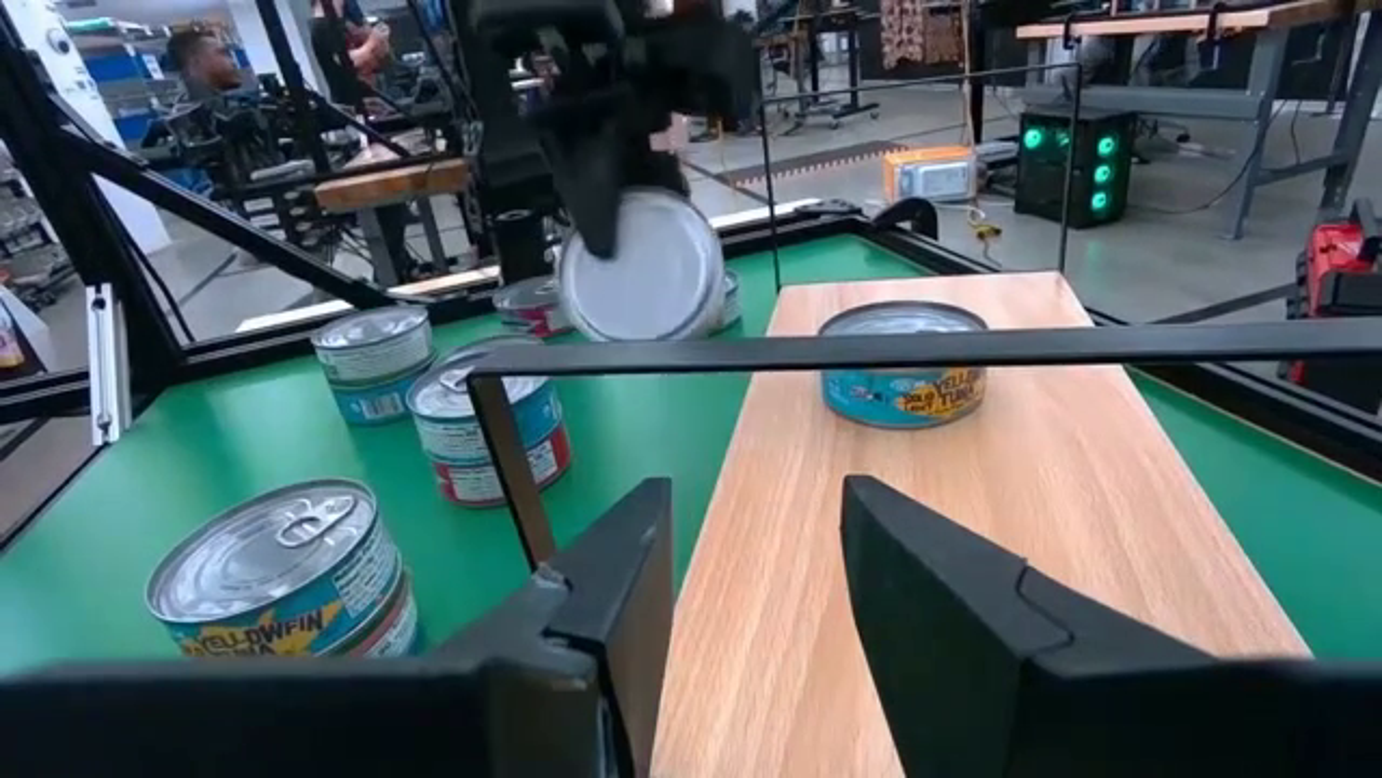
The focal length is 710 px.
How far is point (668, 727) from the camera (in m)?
0.213
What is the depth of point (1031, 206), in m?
3.619
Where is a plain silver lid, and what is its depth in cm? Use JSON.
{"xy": [640, 294], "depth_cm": 35.1}
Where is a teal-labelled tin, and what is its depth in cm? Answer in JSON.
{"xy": [372, 403], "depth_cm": 53.1}
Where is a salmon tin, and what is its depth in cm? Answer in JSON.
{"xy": [372, 344], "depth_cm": 51.6}
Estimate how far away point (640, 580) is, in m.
0.073
